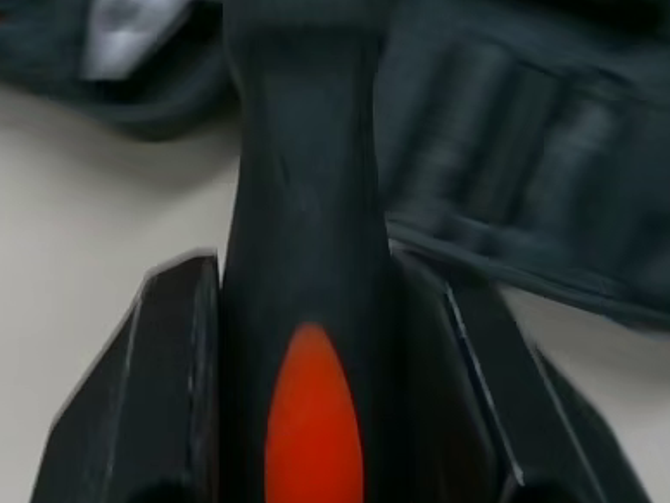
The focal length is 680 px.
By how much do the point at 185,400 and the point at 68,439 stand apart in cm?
1.1

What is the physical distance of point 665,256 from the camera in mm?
186

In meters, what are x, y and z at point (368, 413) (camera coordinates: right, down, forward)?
(0.003, 0.017, 0.072)

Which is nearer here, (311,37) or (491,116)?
(311,37)

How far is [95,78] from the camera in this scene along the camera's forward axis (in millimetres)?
211

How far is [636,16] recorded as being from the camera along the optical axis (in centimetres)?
20.2

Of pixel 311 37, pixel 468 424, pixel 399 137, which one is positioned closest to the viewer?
pixel 468 424

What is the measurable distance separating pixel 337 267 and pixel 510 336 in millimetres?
20

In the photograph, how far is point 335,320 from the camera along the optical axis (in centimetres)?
7.4

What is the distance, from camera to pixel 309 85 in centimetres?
8.5

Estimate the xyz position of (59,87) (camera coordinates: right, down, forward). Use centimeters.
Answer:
(-8.8, -5.3, 21.3)

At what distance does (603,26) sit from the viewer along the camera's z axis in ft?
0.67

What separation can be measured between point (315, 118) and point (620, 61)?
147 millimetres

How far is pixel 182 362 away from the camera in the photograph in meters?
0.06

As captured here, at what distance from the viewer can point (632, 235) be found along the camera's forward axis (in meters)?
0.19

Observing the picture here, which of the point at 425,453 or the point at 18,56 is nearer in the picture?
the point at 425,453

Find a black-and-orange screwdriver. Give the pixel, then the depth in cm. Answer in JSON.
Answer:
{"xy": [311, 400], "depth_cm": 7.0}

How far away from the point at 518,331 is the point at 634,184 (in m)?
0.14
